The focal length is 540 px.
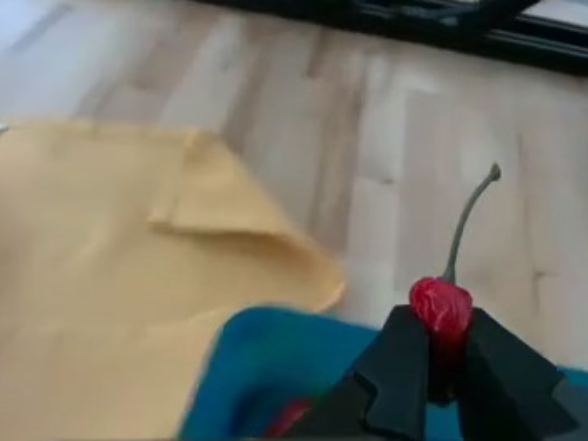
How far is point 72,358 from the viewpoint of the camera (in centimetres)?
27.5

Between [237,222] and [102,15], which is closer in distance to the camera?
[237,222]

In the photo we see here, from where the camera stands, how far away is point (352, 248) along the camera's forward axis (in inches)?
13.18

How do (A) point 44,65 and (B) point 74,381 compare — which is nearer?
(B) point 74,381

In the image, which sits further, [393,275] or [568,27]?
[568,27]

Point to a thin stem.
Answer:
(465,213)

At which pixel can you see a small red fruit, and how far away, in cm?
(440, 305), 9.6 cm

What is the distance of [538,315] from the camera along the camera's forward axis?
0.303 m

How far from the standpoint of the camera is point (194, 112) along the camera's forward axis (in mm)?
419

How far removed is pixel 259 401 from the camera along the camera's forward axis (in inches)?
9.34

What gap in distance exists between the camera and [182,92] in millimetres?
435

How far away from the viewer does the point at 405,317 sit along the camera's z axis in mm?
97

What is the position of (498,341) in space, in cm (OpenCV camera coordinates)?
(3.3, 1.9, 8.2)

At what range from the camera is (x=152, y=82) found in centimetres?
44.1

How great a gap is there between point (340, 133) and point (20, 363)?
0.828 feet

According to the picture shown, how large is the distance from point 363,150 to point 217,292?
0.163 meters

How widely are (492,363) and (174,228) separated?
0.275 m

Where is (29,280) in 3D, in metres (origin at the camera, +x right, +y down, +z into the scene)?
(-0.135, 0.032, 0.305)

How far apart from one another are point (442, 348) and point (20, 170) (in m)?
0.336

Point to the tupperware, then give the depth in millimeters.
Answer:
(250, 381), 234 millimeters
